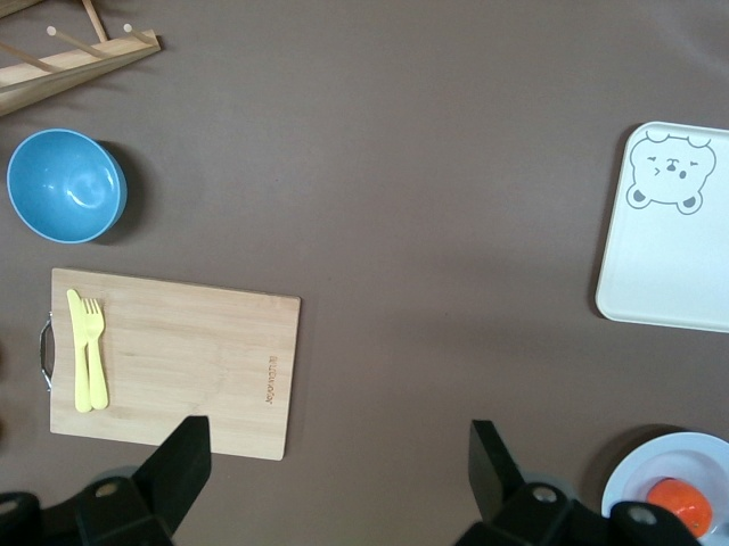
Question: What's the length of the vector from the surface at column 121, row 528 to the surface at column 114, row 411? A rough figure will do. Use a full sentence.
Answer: Between the surface at column 121, row 528 and the surface at column 114, row 411, the distance is 625 millimetres.

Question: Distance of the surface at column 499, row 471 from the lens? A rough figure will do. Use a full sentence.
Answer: The camera depth at the surface at column 499, row 471 is 118 millimetres.

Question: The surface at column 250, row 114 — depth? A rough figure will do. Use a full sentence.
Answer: The surface at column 250, row 114 sits 565 millimetres from the camera.

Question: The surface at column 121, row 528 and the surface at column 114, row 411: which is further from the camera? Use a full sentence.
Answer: Of the surface at column 121, row 528 and the surface at column 114, row 411, the one sitting further away is the surface at column 114, row 411.

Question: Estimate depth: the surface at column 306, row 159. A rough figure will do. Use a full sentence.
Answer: From the lens, the surface at column 306, row 159 is about 576 millimetres away.

